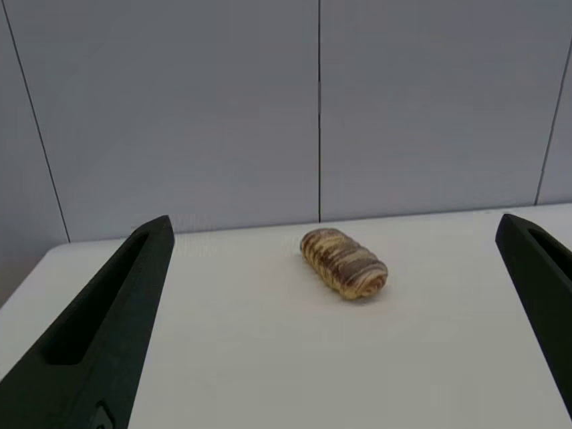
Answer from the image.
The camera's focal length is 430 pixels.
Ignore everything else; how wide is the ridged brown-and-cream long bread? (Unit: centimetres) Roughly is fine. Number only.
6
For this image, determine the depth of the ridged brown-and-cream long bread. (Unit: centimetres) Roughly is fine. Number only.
52
